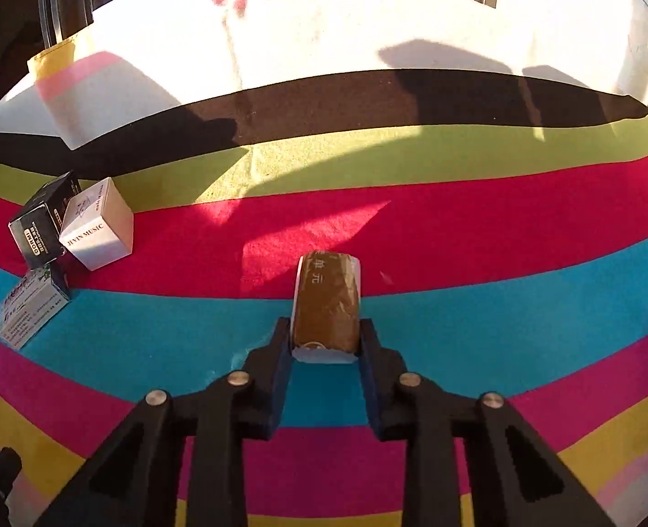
<question>Can you tell how far pixel (456,373) is from the camera?</question>
<answer>About 10.2 cm from the camera.</answer>
<question>How far do you reckon pixel (351,83) is from pixel (285,325)?</question>
<answer>About 14.4 cm apart.</answer>
<question>How much more distant than pixel (175,423) is pixel (221,106)?</question>
<answer>That's about 9.3 cm.</answer>
<question>What's the z-distance of pixel (124,339) from the camera?</question>
<answer>I'd estimate 11.0 cm.</answer>
<question>What's the straight distance from pixel (175,423) over to pixel (221,106)?</question>
<answer>That's roughly 17.9 cm.</answer>
